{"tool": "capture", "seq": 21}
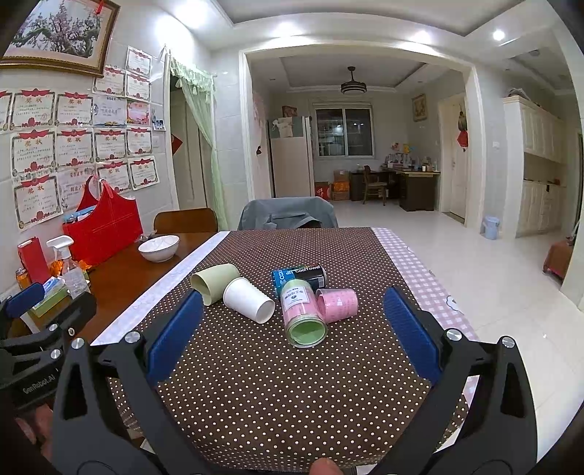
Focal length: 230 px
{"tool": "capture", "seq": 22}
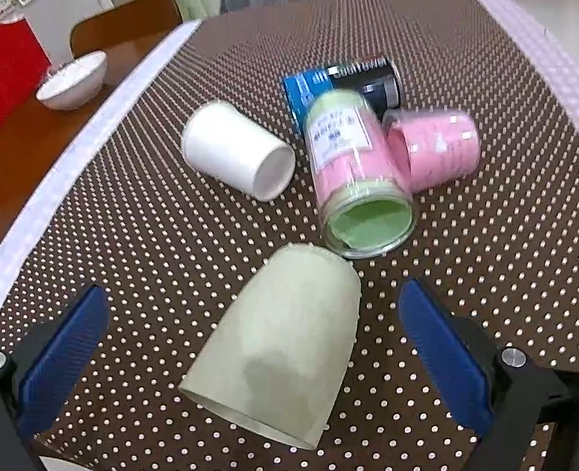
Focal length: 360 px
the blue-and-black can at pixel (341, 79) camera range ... 31.4cm
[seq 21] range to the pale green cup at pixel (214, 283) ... 45.2cm
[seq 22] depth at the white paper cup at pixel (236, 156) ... 29.3cm
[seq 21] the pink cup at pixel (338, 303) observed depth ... 37.7cm
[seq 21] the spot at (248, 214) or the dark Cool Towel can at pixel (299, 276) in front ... the dark Cool Towel can at pixel (299, 276)
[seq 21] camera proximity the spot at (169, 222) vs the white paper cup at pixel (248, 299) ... the white paper cup at pixel (248, 299)
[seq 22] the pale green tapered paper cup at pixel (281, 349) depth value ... 16.5cm
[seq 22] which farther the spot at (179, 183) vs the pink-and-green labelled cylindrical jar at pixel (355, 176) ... the spot at (179, 183)
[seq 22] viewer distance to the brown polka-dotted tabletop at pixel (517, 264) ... 22.9cm
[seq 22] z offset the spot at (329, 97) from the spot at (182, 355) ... 5.0cm
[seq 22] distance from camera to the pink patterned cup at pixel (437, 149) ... 25.1cm
